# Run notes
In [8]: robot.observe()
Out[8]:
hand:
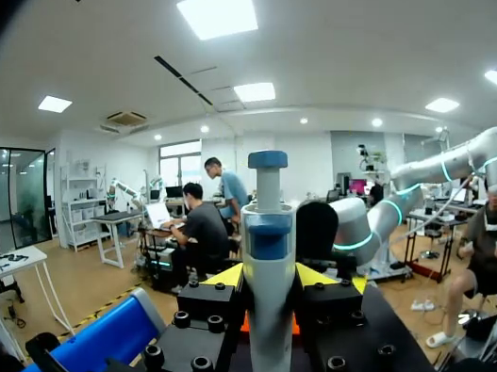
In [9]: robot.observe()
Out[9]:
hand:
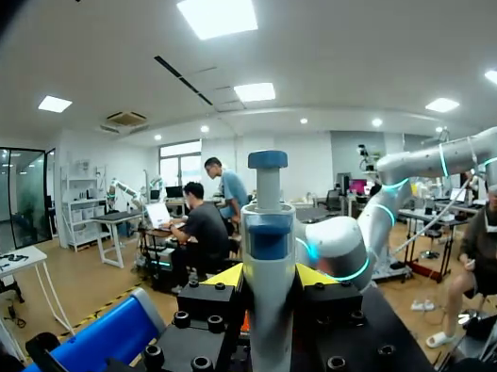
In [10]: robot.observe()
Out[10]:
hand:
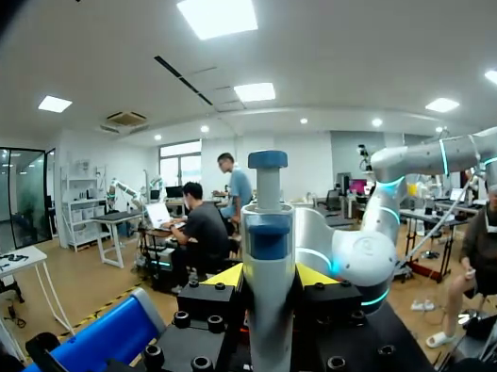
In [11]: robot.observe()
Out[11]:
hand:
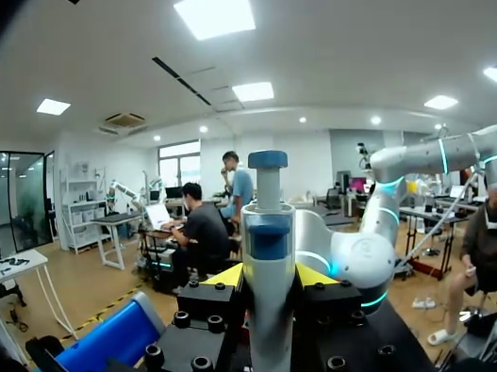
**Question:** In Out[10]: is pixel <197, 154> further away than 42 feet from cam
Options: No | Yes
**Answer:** No

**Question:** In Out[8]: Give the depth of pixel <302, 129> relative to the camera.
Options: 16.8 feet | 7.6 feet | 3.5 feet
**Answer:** 16.8 feet

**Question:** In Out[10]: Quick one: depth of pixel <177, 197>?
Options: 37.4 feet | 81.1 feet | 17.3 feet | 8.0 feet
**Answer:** 17.3 feet

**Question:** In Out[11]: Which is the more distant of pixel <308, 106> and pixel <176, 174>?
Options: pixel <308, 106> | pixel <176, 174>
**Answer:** pixel <176, 174>

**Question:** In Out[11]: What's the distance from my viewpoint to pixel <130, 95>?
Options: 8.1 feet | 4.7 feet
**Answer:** 8.1 feet

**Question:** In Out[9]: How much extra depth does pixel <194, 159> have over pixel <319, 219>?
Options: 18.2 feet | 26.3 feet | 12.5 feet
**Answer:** 12.5 feet

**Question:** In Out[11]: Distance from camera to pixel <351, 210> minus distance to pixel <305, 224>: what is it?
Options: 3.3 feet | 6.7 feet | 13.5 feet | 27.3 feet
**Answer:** 13.5 feet

